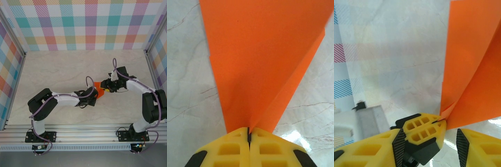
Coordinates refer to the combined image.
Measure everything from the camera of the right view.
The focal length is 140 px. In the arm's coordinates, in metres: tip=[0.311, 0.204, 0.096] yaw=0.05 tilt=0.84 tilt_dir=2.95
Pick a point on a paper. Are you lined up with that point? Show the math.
Paper: pixel (485, 69)
Spot straight below the gripper: (488, 100)
Gap right in the picture ~ -0.007 m
Gap up in the picture ~ 0.032 m
Picture right, in the arm's axes = (cos(yaw), sin(yaw)) = (cos(0.05), sin(0.05)) = (0.999, 0.050)
Picture up, in the arm's axes = (-sin(yaw), cos(yaw)) = (-0.050, 0.999)
Move = gap right * picture right + gap up * picture up = -0.007 * (0.999, 0.050) + 0.032 * (-0.050, 0.999) = (-0.009, 0.032) m
New position = tip + move = (0.311, 0.204) + (-0.009, 0.032) = (0.302, 0.236) m
Length of the move = sqrt((-0.009)**2 + 0.032**2) = 0.033 m
Lined up (within 0.02 m)? 0.033 >= 0.02, so no
